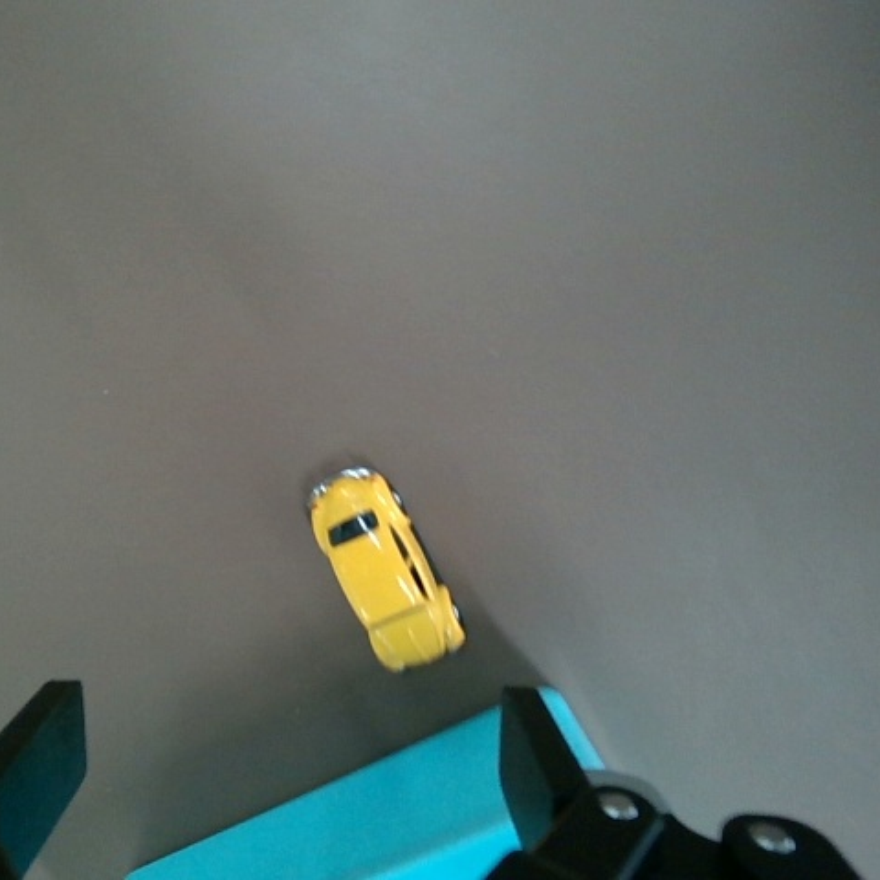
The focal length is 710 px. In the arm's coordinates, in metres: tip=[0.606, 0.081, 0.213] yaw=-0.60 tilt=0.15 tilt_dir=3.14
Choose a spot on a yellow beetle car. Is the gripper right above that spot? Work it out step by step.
Yellow beetle car: pixel (363, 530)
Spot straight below the gripper: (369, 484)
Error right in the picture ~ -0.002 m
Error up in the picture ~ -0.018 m
Picture right, in the arm's axes = (cos(yaw), sin(yaw)) = (cos(-0.60), sin(-0.60)) = (0.825, -0.565)
Picture up, in the arm's axes = (-sin(yaw), cos(yaw)) = (0.565, 0.825)
Move = error right * picture right + error up * picture up = -0.002 * (0.825, -0.565) + (-0.018) * (0.565, 0.825) = (-0.012, -0.014) m
Goal = tip + move = (0.606, 0.081) + (-0.012, -0.014) = (0.594, 0.067) m
Length of the move = sqrt((-0.012)**2 + (-0.014)**2) = 0.018 m
Lined up (within 0.02 m)? 0.018 < 0.02, so yes
